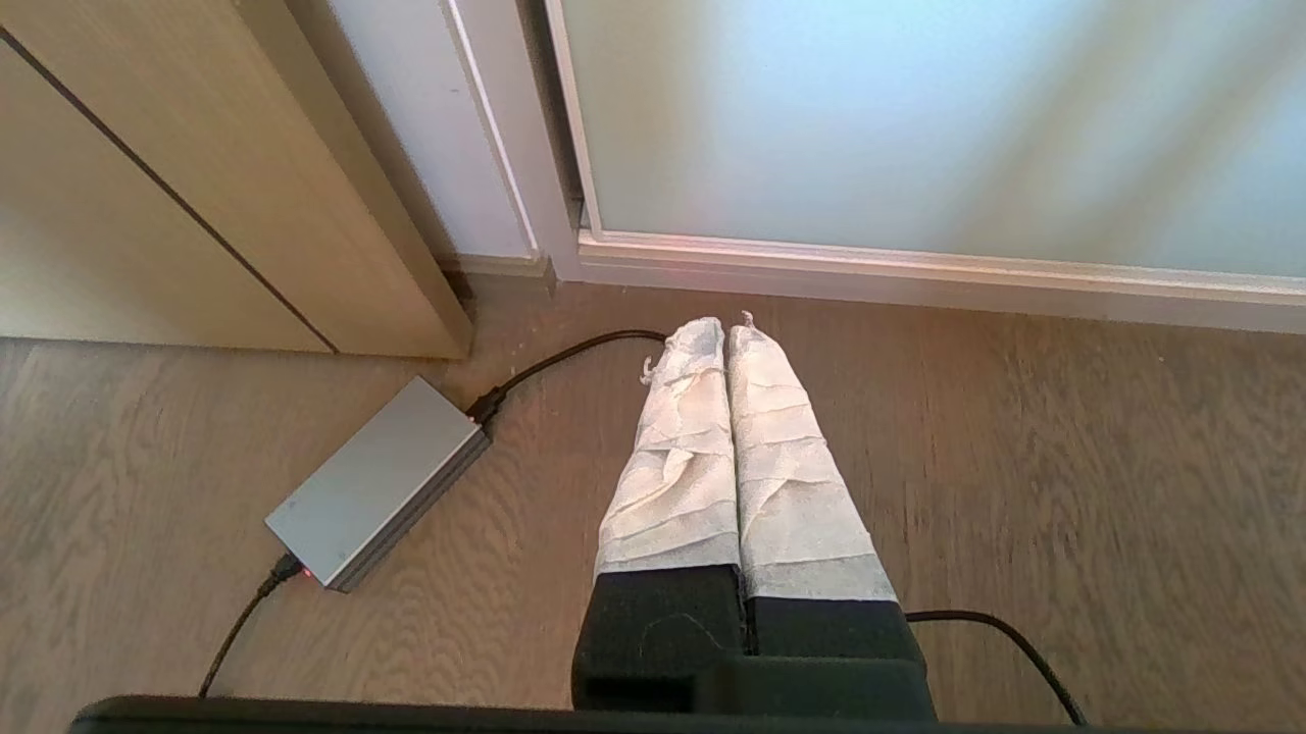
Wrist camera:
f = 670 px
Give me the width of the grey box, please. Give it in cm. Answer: I'd say 11.3 centimetres.
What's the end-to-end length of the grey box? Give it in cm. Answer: About 21.7 centimetres, I think.
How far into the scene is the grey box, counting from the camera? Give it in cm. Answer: The camera is 69.1 centimetres from the grey box.
